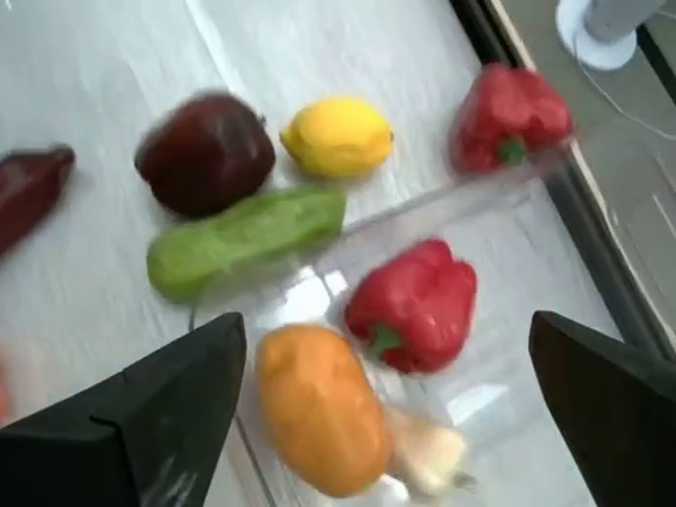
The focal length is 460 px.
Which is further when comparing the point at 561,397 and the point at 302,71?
the point at 302,71

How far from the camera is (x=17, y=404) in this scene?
258 millimetres

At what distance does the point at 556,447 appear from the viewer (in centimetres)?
30.8

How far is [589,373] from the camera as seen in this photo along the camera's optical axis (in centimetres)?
8.3

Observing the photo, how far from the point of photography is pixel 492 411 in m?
0.305

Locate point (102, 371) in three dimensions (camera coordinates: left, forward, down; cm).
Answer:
(14.0, 27.0, 7.0)

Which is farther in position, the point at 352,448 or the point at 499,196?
the point at 499,196

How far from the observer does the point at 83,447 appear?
0.170 ft

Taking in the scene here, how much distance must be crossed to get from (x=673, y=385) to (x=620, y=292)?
1.027 feet

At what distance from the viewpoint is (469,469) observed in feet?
0.966

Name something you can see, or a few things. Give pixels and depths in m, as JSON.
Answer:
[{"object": "lemon", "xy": [334, 135], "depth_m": 0.283}, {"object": "red pepper", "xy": [411, 302], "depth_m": 0.244}, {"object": "cucumber", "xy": [244, 240], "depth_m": 0.259}, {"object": "dark red fruit", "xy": [207, 152], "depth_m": 0.247}]

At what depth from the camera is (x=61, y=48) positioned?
30.7 centimetres

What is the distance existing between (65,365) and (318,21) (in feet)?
0.963

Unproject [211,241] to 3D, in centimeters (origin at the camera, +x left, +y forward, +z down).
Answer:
(7.1, 25.8, -0.7)

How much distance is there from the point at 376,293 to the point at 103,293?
0.548 feet

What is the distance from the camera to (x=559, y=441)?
309 mm

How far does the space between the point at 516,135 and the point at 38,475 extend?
30.4cm

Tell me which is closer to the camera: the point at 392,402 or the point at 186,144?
the point at 186,144
